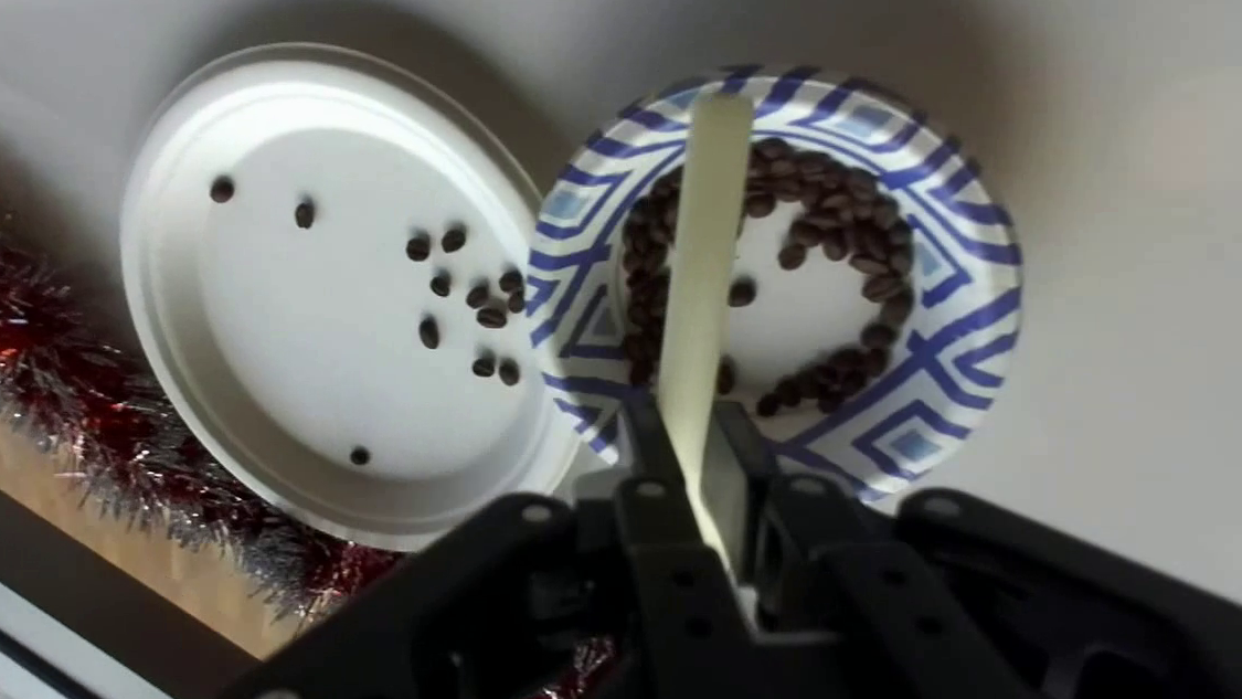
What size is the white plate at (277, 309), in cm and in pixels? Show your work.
Actual size ≈ 21.9 cm
Edges: (299, 45), (382, 547)
Size in the image = √((382 - 299)² + (547 - 45)²) = 509 px
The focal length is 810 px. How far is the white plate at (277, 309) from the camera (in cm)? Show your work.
Depth = focal length × actual size / size in the image = 810 × 21.9 / 509 = 34.9 cm
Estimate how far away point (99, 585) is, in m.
0.48
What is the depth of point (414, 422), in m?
0.37
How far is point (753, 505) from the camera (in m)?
0.14
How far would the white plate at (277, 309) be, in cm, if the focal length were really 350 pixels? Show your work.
Depth = focal length × actual size / size in the image = 350 × 21.9 / 509 = 15.1 cm
